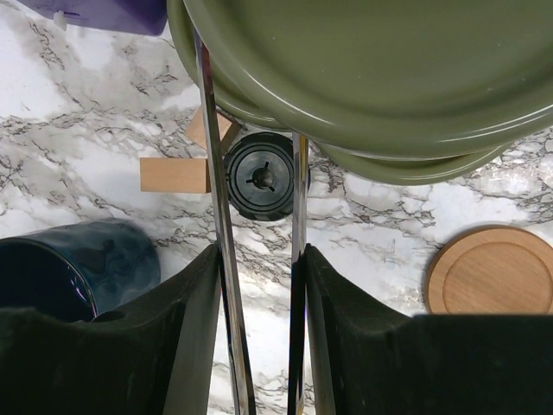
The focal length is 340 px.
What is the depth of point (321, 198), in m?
0.24
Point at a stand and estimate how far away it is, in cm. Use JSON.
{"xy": [389, 70], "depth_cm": 9.3}
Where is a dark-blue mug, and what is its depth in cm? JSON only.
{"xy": [78, 268], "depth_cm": 18.3}
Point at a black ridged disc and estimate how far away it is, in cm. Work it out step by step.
Position in the image: (259, 175)
Endpoints: (259, 133), (259, 220)
Apparent size = 220 − 133 = 87 px
True size ≈ 5.6 cm
Distance from the camera = focal length × true size ÷ apparent size = 340 × 5.6 ÷ 87 = 21.9 cm
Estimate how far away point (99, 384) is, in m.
0.05
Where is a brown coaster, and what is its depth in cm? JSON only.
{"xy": [492, 270], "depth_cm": 22.6}
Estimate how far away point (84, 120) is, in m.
0.26
